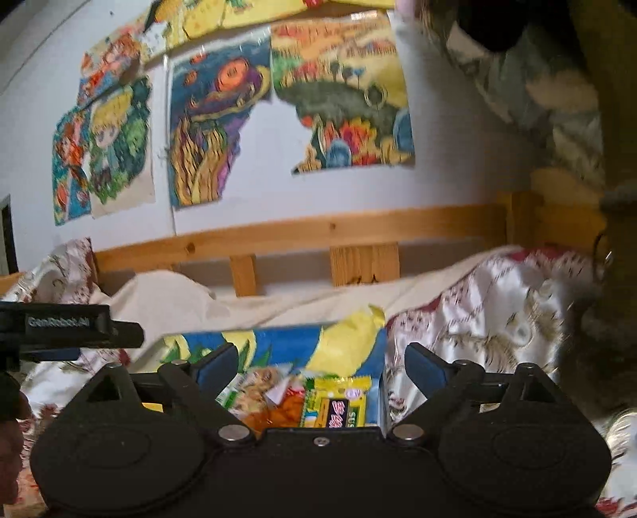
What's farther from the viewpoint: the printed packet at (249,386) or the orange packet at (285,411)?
the printed packet

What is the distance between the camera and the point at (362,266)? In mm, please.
about 511 millimetres

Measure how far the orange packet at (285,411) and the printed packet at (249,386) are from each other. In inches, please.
about 2.8 inches

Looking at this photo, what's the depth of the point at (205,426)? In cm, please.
about 5.7 centimetres

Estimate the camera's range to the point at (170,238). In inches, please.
about 22.0 inches

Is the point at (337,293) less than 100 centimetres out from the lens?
yes

